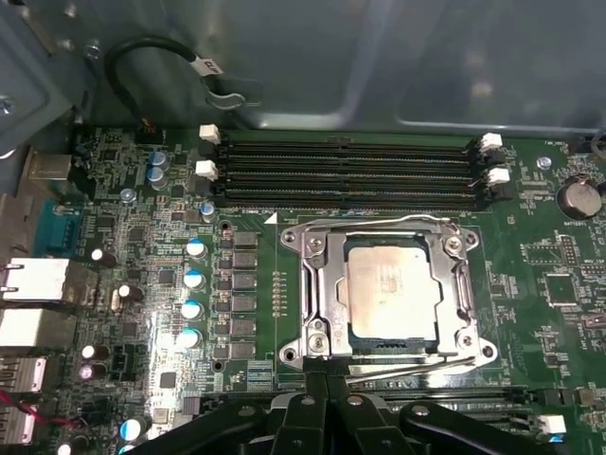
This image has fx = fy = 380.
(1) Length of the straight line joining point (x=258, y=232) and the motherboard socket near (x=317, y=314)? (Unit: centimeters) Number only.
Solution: 5.1
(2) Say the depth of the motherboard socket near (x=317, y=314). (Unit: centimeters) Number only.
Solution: 17.5
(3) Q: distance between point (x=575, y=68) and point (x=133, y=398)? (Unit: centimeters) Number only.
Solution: 25.0
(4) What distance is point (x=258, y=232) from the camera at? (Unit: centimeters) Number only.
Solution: 19.1
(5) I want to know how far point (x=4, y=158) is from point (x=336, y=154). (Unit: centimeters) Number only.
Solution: 15.1
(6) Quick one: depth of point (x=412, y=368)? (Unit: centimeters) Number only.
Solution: 17.3
